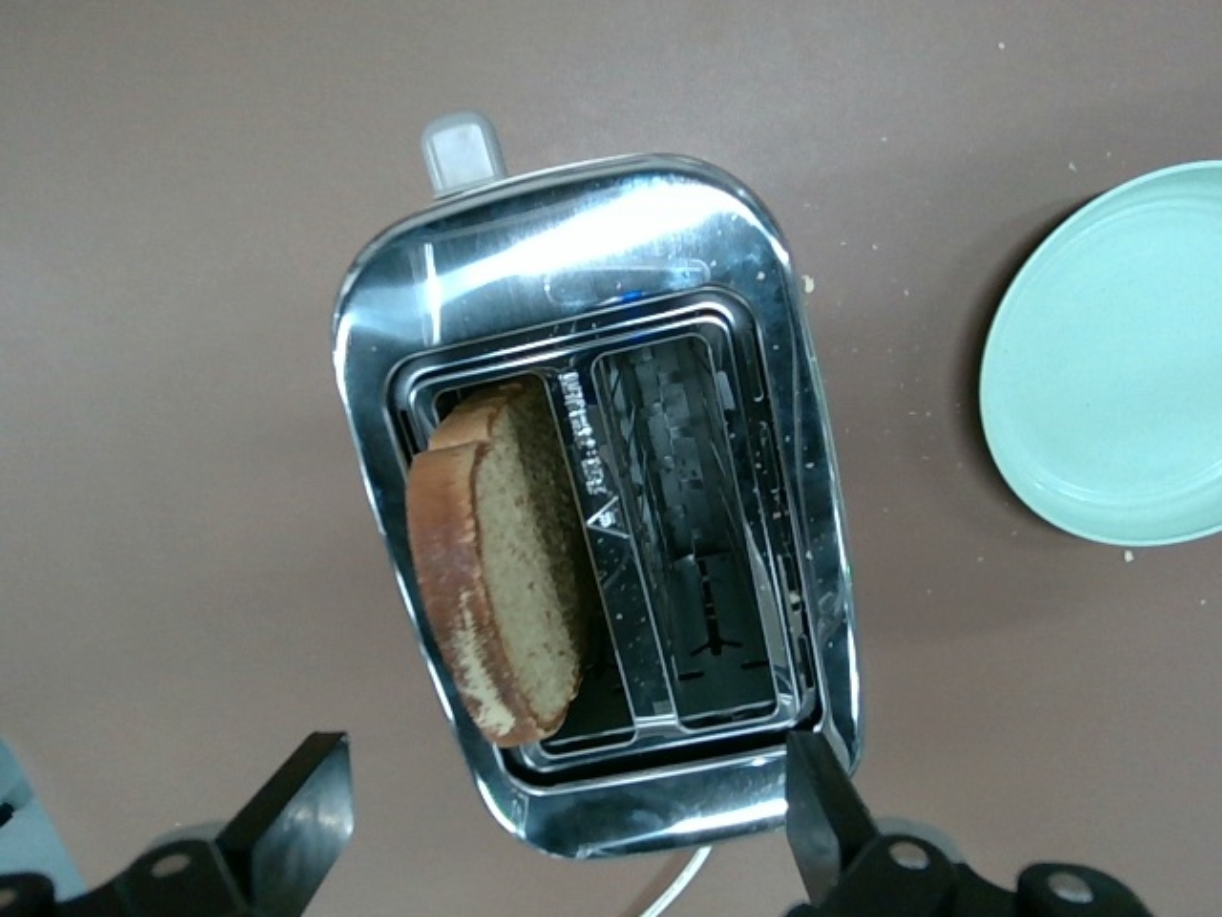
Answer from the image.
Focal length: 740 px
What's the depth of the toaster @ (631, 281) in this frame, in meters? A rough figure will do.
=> Depth: 0.22 meters.
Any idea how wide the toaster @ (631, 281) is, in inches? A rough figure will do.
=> Just about 6 inches.
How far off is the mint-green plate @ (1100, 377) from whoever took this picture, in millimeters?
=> It's 401 millimeters away.
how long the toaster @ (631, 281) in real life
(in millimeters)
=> 244 millimeters.
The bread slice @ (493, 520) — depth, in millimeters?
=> Roughly 215 millimeters from the viewpoint.
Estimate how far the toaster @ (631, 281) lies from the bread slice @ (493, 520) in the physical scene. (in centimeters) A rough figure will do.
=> Best guess: 8 centimeters.
